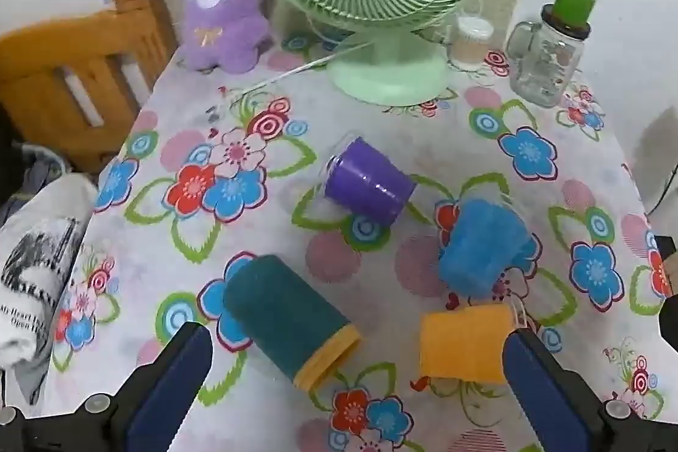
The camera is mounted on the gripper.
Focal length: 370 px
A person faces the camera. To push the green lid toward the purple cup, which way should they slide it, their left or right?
Right

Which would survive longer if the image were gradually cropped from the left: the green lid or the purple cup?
The green lid

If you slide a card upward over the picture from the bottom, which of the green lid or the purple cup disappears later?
The green lid

